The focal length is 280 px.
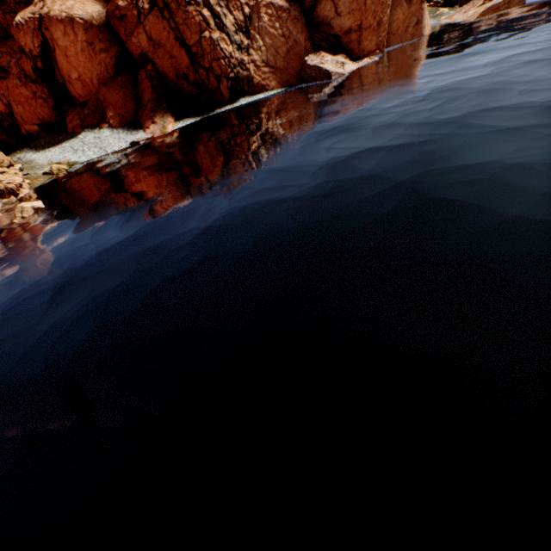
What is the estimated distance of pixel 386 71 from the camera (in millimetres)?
30953

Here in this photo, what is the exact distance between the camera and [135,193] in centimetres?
1981

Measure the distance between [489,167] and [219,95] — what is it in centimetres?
3750

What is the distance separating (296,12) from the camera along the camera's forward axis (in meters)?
36.9

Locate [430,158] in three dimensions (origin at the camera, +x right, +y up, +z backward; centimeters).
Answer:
(734, 554, -1308)

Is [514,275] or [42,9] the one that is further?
[42,9]

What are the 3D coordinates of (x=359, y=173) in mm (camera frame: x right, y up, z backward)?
(4170, 5069, -13688)

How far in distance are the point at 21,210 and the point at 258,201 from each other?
2080 centimetres

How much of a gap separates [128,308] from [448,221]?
38.4ft

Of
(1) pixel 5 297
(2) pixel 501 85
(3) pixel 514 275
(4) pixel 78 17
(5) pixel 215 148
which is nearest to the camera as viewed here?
(3) pixel 514 275

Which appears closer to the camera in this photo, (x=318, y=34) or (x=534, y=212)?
(x=534, y=212)

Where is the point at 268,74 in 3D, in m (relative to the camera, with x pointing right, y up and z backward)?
(-1.02, 27.93, -38.28)

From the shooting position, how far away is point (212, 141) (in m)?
25.9

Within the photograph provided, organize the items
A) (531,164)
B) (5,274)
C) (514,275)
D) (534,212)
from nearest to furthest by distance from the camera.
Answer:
(514,275)
(534,212)
(531,164)
(5,274)

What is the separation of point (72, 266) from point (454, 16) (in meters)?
73.8

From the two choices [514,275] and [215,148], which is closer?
[514,275]

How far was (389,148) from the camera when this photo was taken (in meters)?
15.0

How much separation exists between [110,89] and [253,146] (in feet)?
101

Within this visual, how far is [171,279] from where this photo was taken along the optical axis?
10781 mm

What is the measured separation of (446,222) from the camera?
9.43 metres

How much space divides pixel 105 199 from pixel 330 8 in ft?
136

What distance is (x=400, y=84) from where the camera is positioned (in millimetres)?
24781

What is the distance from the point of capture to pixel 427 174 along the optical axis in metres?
12.1
